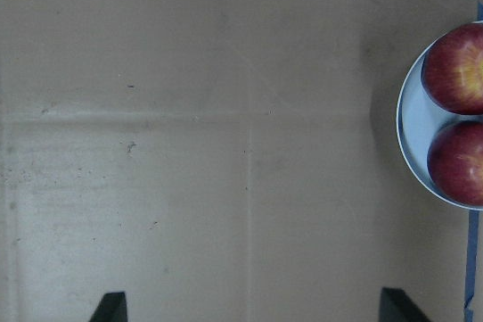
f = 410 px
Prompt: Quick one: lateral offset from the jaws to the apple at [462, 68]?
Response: right 0.189 meters

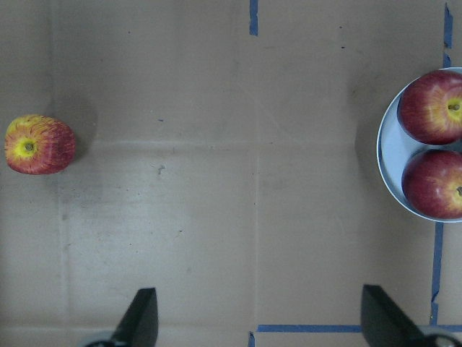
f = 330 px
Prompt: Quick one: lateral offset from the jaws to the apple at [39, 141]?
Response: left 0.222 meters

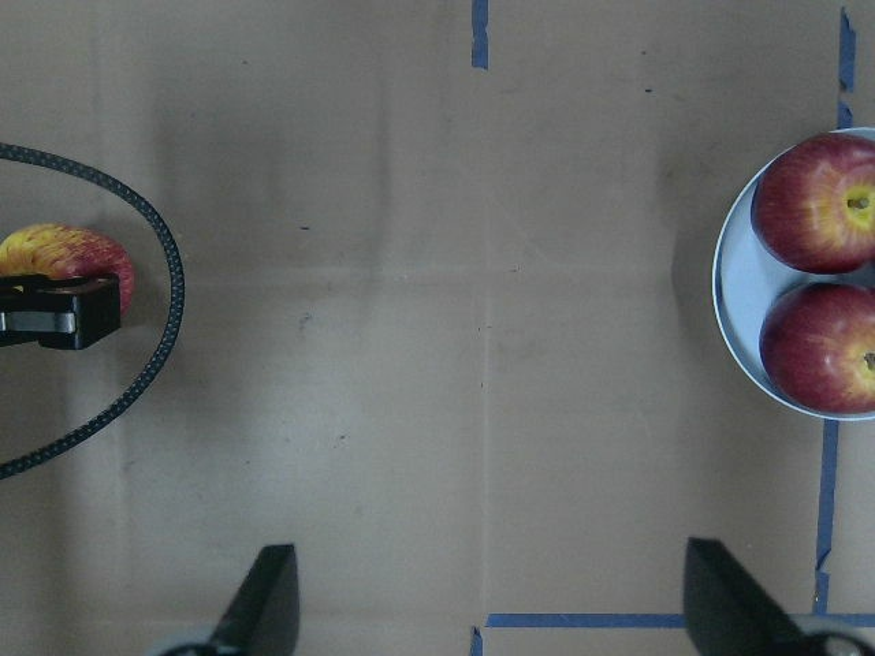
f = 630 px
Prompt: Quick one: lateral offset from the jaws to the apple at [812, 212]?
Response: right 0.189 meters

